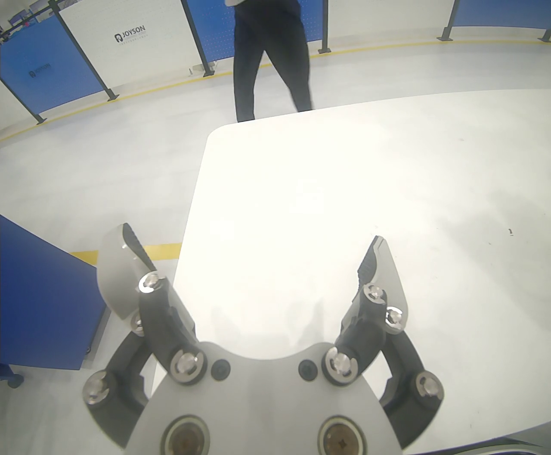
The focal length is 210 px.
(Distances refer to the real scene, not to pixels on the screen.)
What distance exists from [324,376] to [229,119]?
2.081 metres

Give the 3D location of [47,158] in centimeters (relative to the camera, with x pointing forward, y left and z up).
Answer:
(211.4, 245.3, 76.2)

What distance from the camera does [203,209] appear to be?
0.368 m

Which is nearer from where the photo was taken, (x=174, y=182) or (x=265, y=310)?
(x=265, y=310)

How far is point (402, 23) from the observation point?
201.8 centimetres

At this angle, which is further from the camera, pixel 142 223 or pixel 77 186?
pixel 77 186

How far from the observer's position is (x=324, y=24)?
2.069 m

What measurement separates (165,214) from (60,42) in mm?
2820

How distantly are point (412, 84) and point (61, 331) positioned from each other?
2.814 meters

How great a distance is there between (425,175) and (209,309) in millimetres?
396

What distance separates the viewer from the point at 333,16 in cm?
200.6

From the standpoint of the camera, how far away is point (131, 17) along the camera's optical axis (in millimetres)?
1964

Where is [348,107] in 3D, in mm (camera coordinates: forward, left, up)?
(481, -194, 287)

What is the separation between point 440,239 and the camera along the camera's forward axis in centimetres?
26.9

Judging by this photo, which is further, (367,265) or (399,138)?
(399,138)

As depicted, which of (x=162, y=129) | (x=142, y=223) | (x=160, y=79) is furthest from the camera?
(x=160, y=79)

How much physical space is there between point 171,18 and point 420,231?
3.083 m

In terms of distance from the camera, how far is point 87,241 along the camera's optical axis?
4.310 ft

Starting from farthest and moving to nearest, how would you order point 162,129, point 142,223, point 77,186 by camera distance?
point 162,129 → point 77,186 → point 142,223

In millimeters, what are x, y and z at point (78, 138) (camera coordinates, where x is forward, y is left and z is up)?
(2229, 2175, 1020)

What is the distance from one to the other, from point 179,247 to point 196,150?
89.5 cm

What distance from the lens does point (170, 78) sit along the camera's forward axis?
2583 millimetres

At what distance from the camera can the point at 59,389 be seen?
0.879 m
